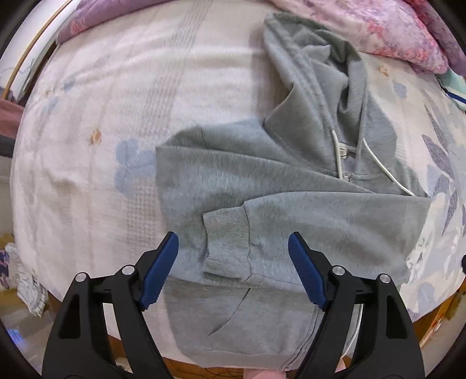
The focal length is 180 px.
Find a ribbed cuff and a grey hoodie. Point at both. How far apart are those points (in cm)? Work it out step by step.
Ribbed cuff: at (227, 226), depth ~ 21.6 cm
Grey hoodie: at (245, 184), depth ~ 21.9 cm
Offset in the image plane ~ 5.5 cm
Depth offset = 21.9 - 21.6 = 0.3 cm
Total distance = sqrt(offset in the image plane**2 + depth offset**2) = sqrt(5.5**2 + 0.3**2) = 5.5 cm
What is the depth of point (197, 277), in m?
0.23
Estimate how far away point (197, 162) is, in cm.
22.1
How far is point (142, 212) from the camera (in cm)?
27.4
